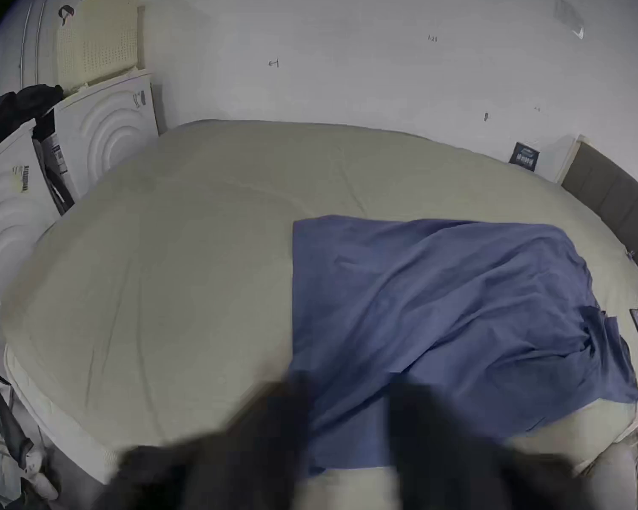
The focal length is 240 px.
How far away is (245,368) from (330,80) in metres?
1.09

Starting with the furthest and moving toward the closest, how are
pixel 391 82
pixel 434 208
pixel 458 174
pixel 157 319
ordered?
pixel 391 82
pixel 458 174
pixel 434 208
pixel 157 319

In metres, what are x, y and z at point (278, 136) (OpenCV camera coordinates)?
(-0.146, -0.404, 0.763)

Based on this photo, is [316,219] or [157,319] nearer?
[157,319]

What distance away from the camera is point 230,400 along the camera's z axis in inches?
8.01

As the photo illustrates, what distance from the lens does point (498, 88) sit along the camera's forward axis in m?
0.72

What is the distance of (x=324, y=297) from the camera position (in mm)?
283

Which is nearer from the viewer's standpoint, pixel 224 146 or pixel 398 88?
pixel 224 146

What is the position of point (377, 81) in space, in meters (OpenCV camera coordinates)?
(0.225, -0.751, 0.849)

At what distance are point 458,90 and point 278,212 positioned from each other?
3.320ft

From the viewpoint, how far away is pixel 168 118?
1.04m

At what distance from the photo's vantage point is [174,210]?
16.81 inches

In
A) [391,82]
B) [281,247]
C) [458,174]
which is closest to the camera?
[281,247]

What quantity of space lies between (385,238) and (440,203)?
0.23 metres

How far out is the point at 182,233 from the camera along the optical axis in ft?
1.24

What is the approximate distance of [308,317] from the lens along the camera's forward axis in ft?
0.87

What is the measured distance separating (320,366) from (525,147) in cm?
140.6

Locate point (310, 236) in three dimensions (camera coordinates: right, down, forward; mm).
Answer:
(-12, -27, 357)

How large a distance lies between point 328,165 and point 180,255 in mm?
396

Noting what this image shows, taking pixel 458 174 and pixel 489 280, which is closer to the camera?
pixel 489 280

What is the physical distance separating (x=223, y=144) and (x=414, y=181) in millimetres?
590

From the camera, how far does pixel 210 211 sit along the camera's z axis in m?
0.42

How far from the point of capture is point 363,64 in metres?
0.81
